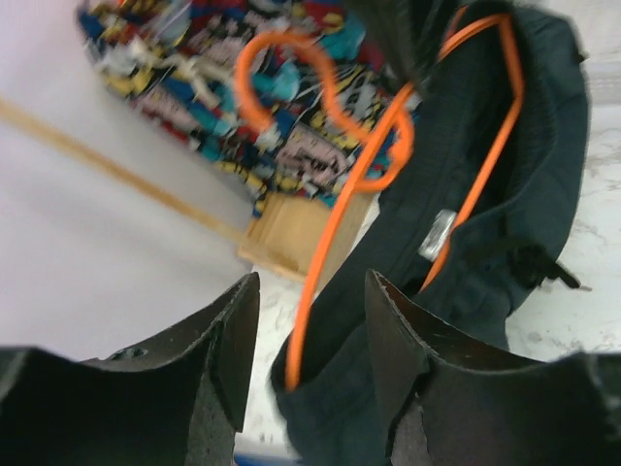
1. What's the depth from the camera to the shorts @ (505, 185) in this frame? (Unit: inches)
approx. 11.2 inches
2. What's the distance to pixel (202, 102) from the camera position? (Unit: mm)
approx. 606 millimeters
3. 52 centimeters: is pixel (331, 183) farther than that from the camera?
yes
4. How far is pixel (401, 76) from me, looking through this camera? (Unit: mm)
approx. 235 millimeters
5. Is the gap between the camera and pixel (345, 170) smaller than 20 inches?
no
